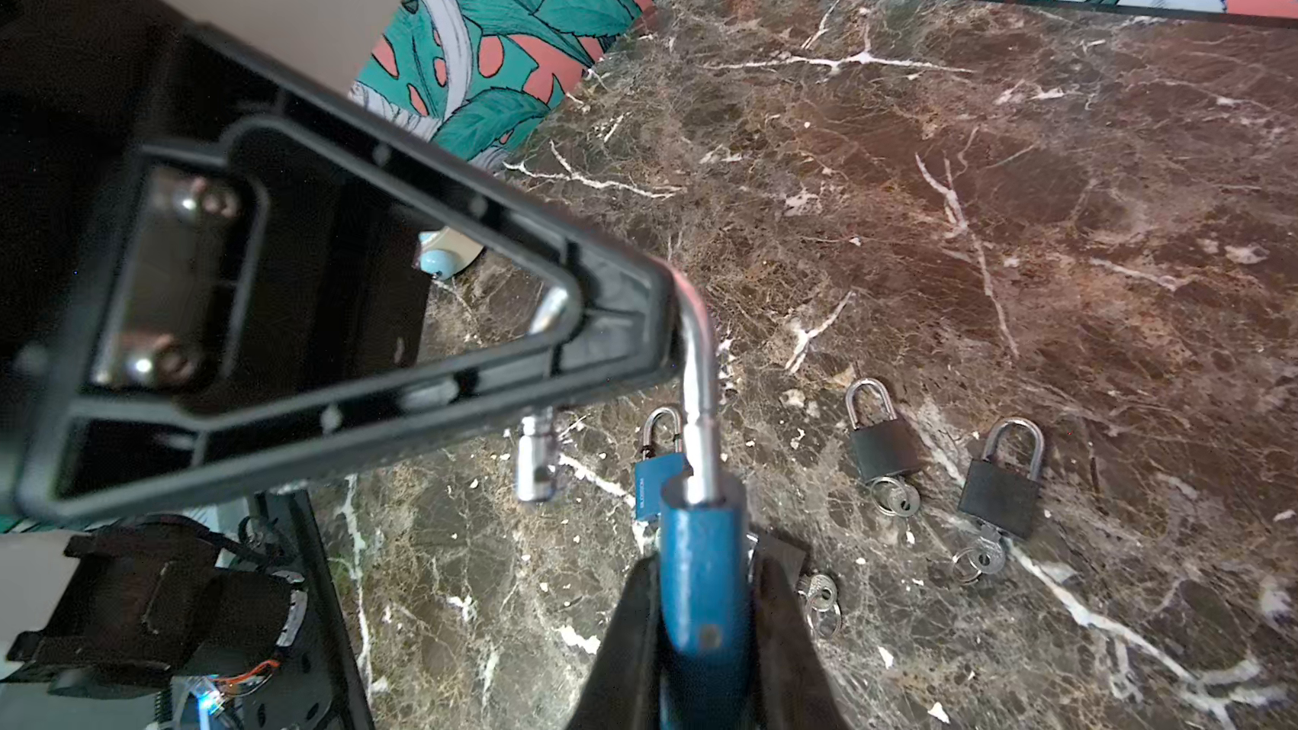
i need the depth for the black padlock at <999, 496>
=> Approx. 259 mm.
